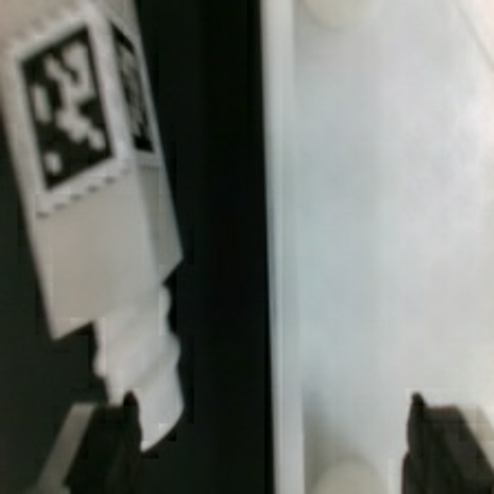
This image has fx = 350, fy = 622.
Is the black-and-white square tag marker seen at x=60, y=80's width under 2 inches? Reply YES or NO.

YES

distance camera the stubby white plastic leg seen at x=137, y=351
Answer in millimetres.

103 millimetres

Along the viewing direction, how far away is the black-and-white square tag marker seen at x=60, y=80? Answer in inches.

4 inches

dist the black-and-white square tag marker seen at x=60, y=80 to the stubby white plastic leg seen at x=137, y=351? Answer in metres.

0.05 metres

